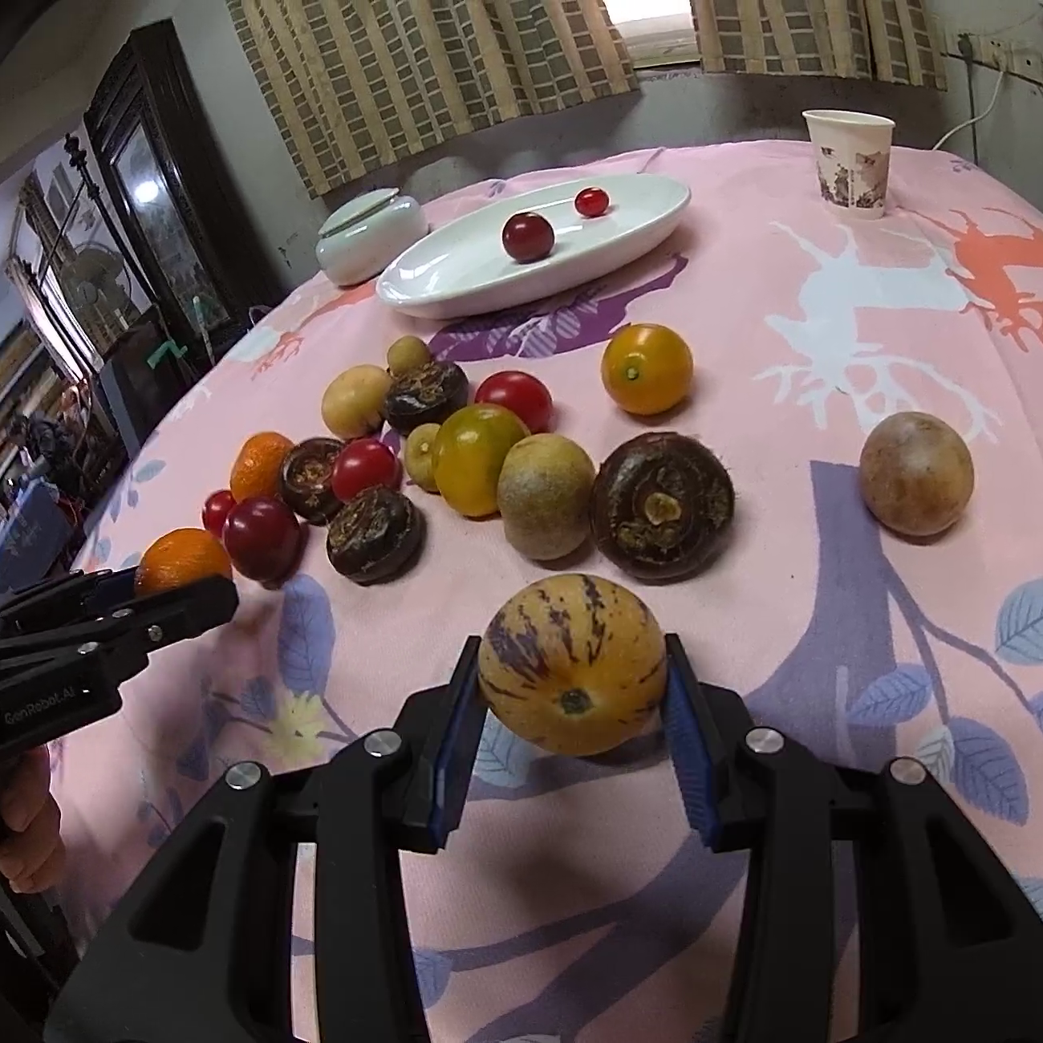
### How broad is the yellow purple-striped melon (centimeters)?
About 3.9 cm.

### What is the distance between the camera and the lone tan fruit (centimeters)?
About 11.9 cm.

